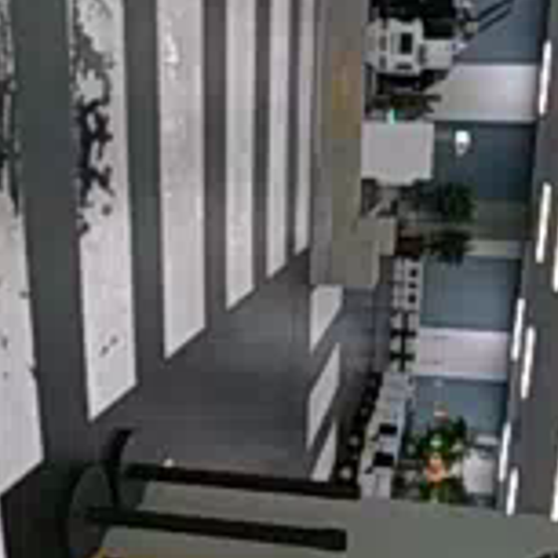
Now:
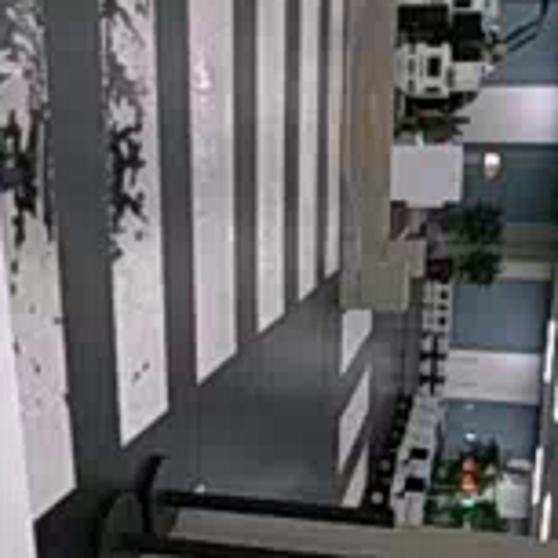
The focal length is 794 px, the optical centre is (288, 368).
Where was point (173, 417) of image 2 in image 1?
[141, 391]
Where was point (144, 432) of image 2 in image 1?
[112, 405]
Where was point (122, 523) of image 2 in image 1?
[89, 496]
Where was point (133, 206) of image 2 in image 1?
[100, 180]
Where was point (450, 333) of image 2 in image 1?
[420, 311]
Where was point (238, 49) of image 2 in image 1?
[208, 22]
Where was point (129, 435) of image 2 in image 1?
[97, 409]
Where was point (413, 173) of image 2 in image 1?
[384, 150]
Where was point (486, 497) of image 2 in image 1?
[454, 473]
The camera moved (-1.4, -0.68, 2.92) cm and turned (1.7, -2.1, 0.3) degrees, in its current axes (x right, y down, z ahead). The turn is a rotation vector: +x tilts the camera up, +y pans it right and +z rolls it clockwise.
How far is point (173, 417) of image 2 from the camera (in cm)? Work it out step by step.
In image 1: (141, 391)
Lens distortion: small
With the camera's turn undone = (141, 391) rotated by (-1.7, 2.1, -0.3) degrees = (171, 415)
Parallax in x = 171 - 173 = -2 px, too small to triangulate
Depth by eye ≈ 308.9 cm
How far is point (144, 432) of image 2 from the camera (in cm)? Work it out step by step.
In image 1: (112, 405)
Lens distortion: small
With the camera's turn undone = (112, 405) rotated by (-1.7, 2.1, -0.3) degrees = (142, 429)
Parallax in y = 429 - 432 = -3 px, too small to triangulate
Depth by eye ≈ 283.1 cm
